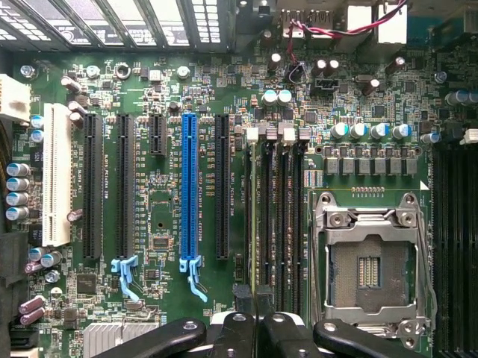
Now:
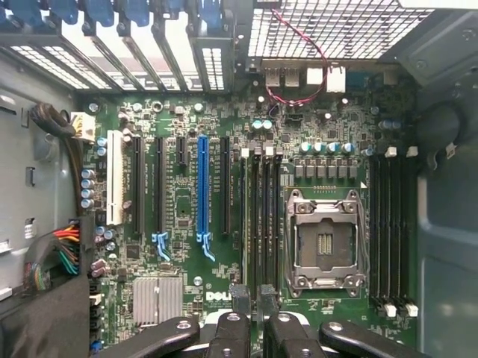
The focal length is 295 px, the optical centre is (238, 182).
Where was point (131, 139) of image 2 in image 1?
[81, 117]
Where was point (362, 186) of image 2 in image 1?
[422, 187]
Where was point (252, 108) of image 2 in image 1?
[262, 73]
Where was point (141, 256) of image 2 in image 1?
[99, 291]
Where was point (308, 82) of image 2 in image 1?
[350, 27]
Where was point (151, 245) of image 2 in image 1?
[114, 275]
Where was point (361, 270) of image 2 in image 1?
[422, 310]
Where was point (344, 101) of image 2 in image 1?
[399, 61]
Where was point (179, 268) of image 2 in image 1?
[155, 309]
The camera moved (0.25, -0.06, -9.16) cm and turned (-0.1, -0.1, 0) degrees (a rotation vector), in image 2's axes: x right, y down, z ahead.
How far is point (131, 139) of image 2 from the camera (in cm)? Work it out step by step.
Same point in image 1: (81, 117)
Lens distortion: small
Corrected for the turn = (81, 117) rotated by (0.1, 0.1, 0) degrees = (82, 117)
Parallax in x = 82 - 131 = -49 px
Pixels from centre = 82 - 238 = -156 px
Depth = (focal length · move right - pixels from centre · move ahead) / parallax = (295 · 0.25 - (-156) · (-9.16)) / (-49) = (73.75 - 1428.96) / (-49) = -1355.21 / (-49) = 27.7 cm
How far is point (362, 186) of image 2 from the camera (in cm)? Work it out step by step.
Same point in image 1: (422, 187)
Lens distortion: small
Corrected for the turn = (422, 187) rotated by (0.1, 0.1, 0) degrees = (423, 186)
Parallax in x = 423 - 362 = 61 px
Pixels from centre = 423 - 238 = 185 px
Depth = (focal length · move right - pixels from centre · move ahead) / parallax = (295 · 0.25 - 185 · (-9.16)) / 61 = (73.75 - (-1694.6)) / 61 = 1768.35 / 61 = 29.0 cm
